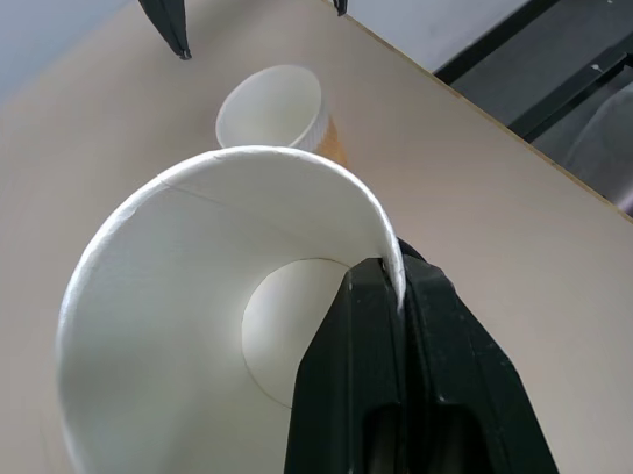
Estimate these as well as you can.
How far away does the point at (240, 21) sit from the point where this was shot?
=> Roughly 0.440 metres.
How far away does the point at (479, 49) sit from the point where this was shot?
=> Roughly 1.120 metres.
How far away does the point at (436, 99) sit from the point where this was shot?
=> Roughly 0.329 metres.
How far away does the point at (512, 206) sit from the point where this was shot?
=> Roughly 0.282 metres.
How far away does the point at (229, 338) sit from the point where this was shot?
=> Roughly 0.148 metres.
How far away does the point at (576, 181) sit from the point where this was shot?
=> Roughly 0.275 metres.
